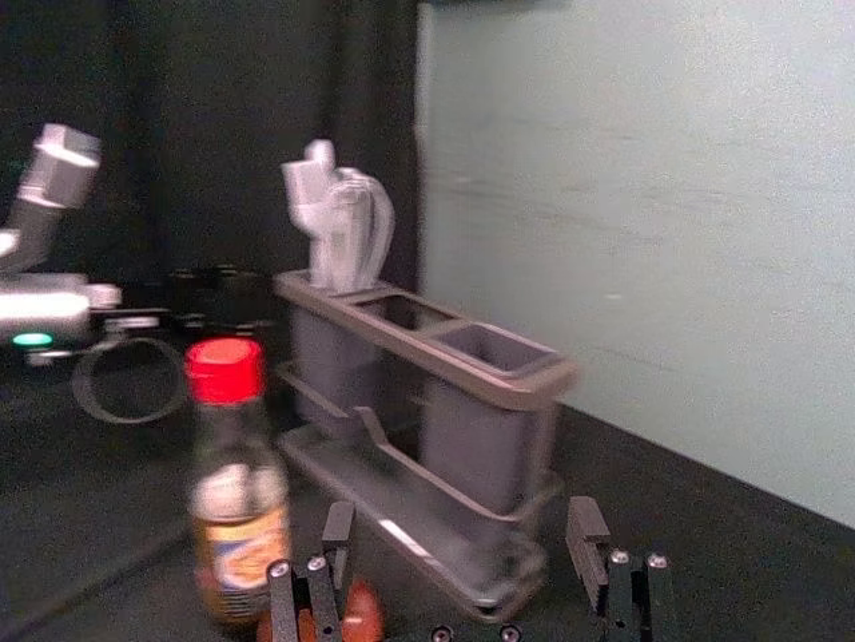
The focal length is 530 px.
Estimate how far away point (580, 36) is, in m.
0.77
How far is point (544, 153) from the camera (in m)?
0.85
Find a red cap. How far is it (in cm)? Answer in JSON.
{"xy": [221, 367], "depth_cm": 24.0}
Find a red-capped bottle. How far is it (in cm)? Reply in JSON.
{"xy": [238, 491], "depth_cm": 25.8}
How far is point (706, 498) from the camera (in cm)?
44.4
